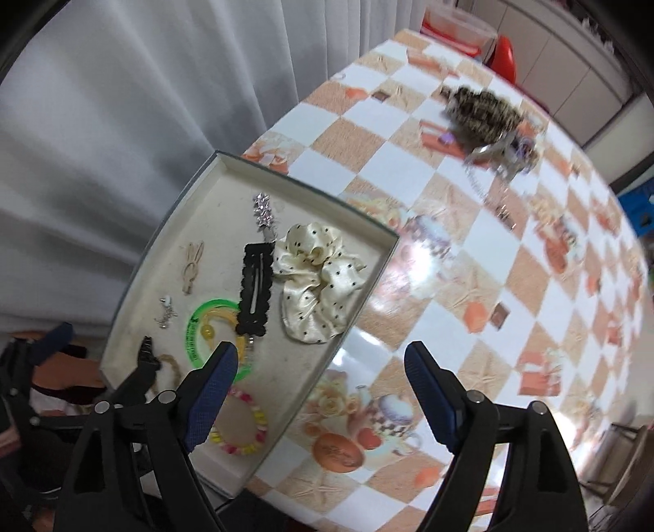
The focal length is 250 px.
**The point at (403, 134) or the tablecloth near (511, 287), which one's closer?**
the tablecloth near (511, 287)

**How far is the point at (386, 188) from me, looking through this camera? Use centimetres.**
approx. 24.4 cm

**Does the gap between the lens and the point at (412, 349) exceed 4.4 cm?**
yes

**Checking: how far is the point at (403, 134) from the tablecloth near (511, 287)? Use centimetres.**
approx. 21.6 cm

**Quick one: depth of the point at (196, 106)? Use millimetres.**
approx. 371 mm

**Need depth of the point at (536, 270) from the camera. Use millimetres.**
approx. 217 mm

